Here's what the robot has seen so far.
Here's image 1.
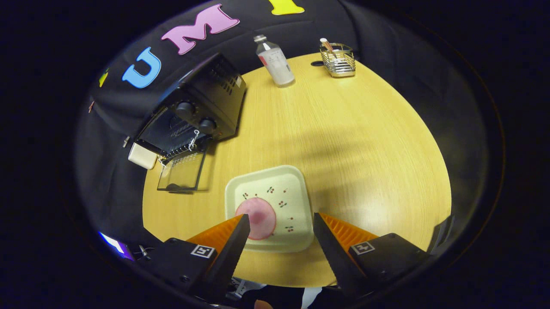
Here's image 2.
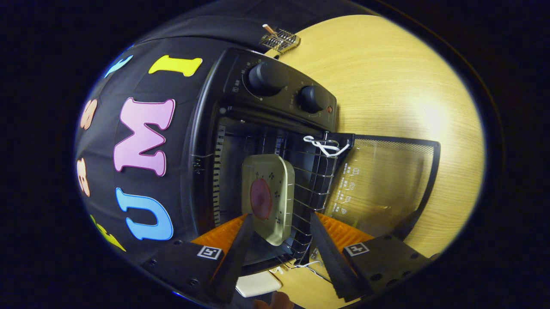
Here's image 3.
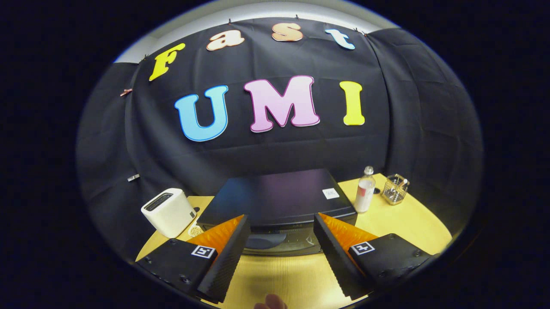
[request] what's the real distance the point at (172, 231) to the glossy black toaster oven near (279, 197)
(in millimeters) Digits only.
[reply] 477
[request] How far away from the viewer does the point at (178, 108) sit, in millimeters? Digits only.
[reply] 579
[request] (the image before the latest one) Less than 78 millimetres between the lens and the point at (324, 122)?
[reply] no
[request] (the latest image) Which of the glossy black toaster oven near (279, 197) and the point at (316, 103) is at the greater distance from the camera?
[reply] point at (316, 103)
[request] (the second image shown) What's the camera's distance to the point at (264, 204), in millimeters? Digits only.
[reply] 200
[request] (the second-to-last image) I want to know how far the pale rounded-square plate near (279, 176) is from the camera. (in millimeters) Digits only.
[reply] 174
